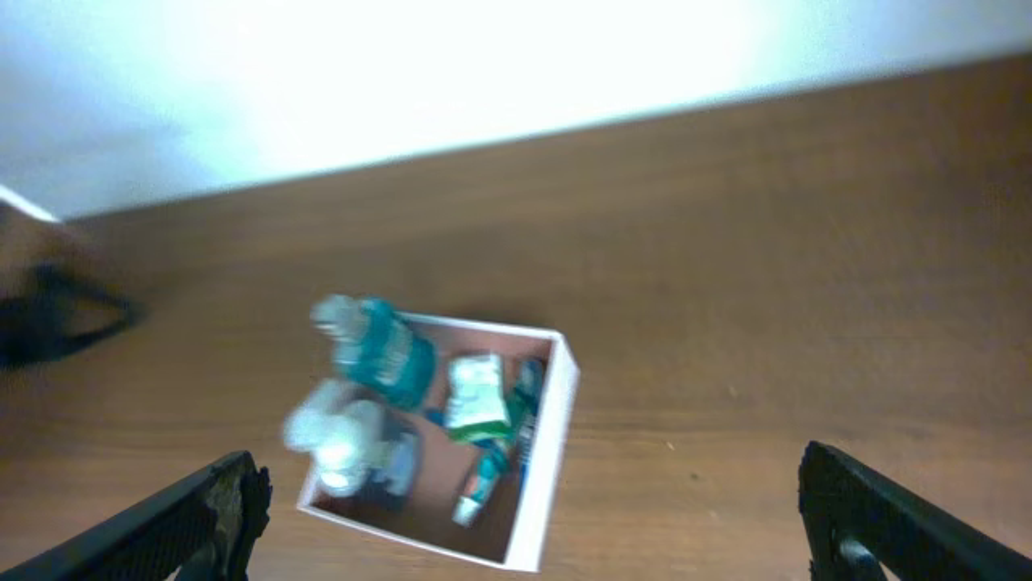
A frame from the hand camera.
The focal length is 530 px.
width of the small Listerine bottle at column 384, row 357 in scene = 7.0 centimeters.
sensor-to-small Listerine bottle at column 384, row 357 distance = 48.1 centimeters.
